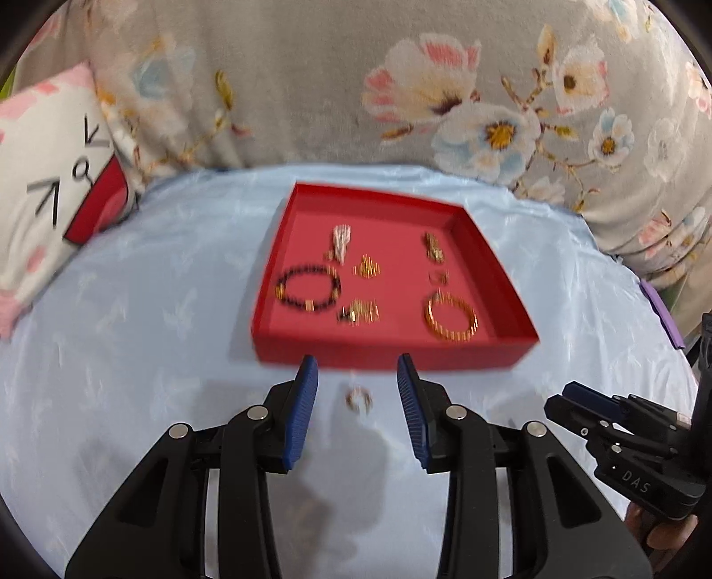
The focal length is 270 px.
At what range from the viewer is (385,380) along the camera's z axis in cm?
21.4

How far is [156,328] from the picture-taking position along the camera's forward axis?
20.5 centimetres

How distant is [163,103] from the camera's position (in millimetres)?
285

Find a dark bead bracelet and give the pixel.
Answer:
(307, 288)

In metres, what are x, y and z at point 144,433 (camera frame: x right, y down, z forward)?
(-0.158, 0.108, 0.137)

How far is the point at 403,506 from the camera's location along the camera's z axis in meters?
0.14

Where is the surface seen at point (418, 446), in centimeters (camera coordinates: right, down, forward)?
(1.9, 4.8, 7.2)

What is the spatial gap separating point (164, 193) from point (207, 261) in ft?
0.80

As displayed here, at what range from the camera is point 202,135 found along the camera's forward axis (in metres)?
0.35

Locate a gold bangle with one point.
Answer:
(451, 316)

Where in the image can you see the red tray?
(391,352)

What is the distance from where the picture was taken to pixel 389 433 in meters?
0.18

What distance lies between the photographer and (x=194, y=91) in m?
0.29

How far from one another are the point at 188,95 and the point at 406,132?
0.37 metres

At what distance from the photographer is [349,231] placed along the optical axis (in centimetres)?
34.2

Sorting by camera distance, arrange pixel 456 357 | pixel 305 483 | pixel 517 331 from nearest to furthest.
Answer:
1. pixel 305 483
2. pixel 456 357
3. pixel 517 331

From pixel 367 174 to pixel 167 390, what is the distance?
41.9 cm

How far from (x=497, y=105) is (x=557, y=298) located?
336mm

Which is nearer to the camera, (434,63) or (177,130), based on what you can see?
(434,63)

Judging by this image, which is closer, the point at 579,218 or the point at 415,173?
the point at 415,173
